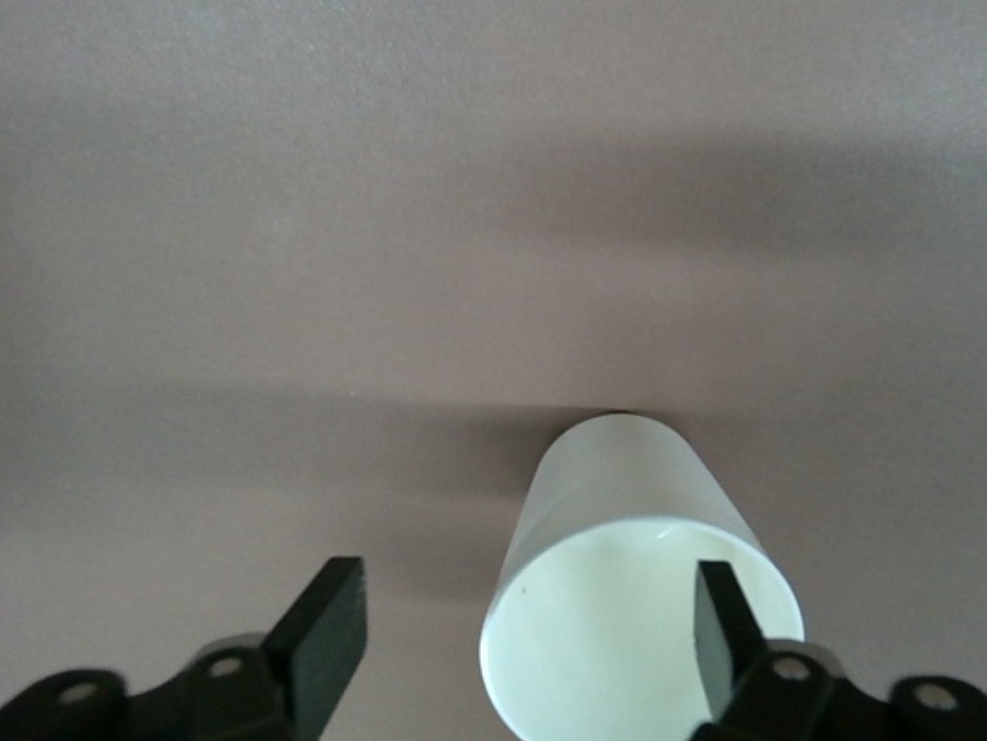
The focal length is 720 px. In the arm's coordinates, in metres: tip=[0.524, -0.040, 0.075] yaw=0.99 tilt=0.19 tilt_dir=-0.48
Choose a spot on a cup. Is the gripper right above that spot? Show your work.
Cup: at (590, 669)
Where the gripper would land: (535, 491)
Offset right in the picture ~ 0.015 m
Offset up in the picture ~ -0.039 m
Picture right, in the arm's axes = (cos(yaw), sin(yaw)) = (cos(0.99), sin(0.99)) = (0.549, 0.836)
Picture up, in the arm's axes = (-sin(yaw), cos(yaw)) = (-0.836, 0.549)
Move = offset right * picture right + offset up * picture up = 0.015 * (0.549, 0.836) + (-0.039) * (-0.836, 0.549) = (0.041, -0.009) m
Goal = tip + move = (0.524, -0.040) + (0.041, -0.009) = (0.565, -0.049) m
Distance to move = sqrt(0.041**2 + (-0.009)**2) = 0.042 m
Lined up (within 0.02 m)? 0.042 >= 0.02, so no
